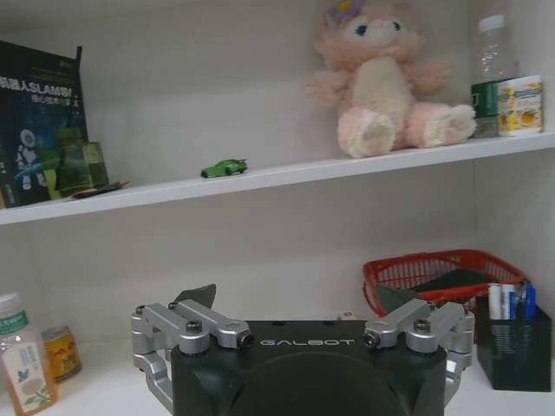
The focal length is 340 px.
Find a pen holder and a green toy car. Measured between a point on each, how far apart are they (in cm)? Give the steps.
Pen holder: at (513, 346), depth ≈ 46.6 cm
Green toy car: at (231, 166), depth ≈ 53.3 cm
Gap across the image ≈ 47.2 cm
Depth gap = 53.3 − 46.6 = 6.7 cm
Distance = √(gap across the image² + depth gap²) = √(47.2² + 6.7²) = 47.7 cm
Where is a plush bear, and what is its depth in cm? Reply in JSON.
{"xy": [368, 41], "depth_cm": 54.9}
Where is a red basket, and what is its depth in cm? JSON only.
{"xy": [405, 272], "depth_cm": 72.4}
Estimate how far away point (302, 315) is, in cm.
76.2
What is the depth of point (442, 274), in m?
0.718
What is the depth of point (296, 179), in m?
0.465
